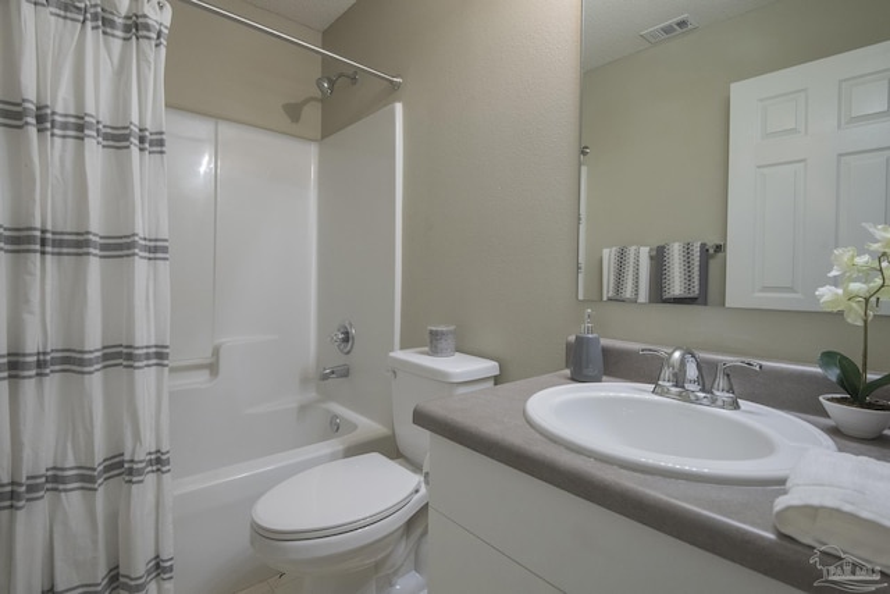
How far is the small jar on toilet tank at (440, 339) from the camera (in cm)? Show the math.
Edges: (441, 325), (441, 357)
True span ≈ 10.8 cm
Apparent span = 357 - 325 = 32 px
Focal length ≈ 390 px
Distance from the camera = focal length * true span / apparent span = 390 * 10.8 / 32 = 131.6 cm
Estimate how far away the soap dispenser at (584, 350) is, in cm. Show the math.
Edges: (586, 309), (586, 382)
True span ≈ 17.3 cm
Apparent span = 382 - 309 = 73 px
Distance from the camera = focal length * true span / apparent span = 390 * 17.3 / 73 = 92.4 cm
